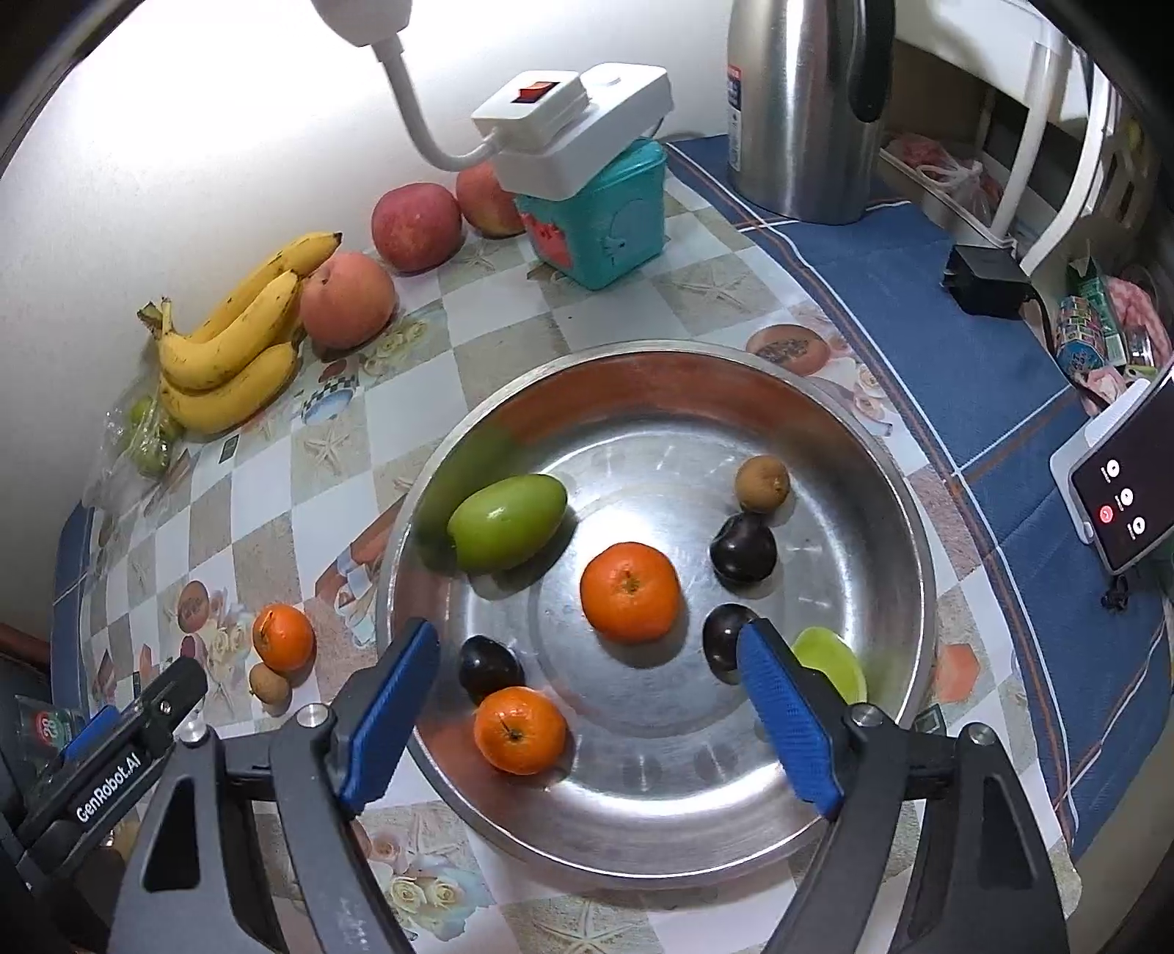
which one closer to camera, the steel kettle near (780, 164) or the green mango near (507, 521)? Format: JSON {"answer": "green mango"}
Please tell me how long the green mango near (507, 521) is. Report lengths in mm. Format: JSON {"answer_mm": 52}
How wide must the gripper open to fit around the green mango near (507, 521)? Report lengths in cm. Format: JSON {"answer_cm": 3.6}
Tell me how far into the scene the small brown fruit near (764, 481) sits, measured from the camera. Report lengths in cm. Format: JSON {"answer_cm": 18.1}
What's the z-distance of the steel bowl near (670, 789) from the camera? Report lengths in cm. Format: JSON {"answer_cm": 16.2}
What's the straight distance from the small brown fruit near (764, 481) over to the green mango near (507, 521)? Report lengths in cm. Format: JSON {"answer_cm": 11.0}
